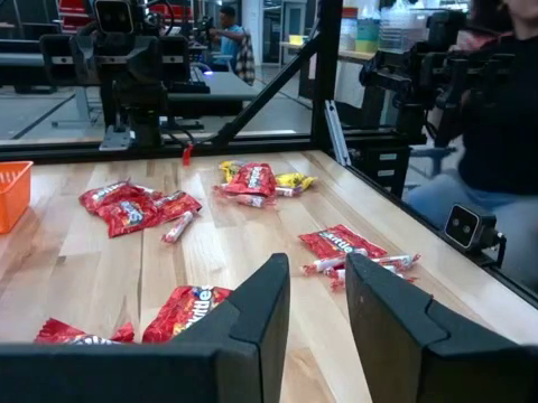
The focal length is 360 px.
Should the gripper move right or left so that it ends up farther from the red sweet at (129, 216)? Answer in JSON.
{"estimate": "right"}
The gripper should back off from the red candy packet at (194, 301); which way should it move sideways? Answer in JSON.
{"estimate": "right"}
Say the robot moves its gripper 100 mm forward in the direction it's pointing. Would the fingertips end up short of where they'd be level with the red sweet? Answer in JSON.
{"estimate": true}
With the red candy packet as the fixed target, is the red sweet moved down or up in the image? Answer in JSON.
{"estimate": "down"}
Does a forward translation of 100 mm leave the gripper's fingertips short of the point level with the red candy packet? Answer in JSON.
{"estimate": true}
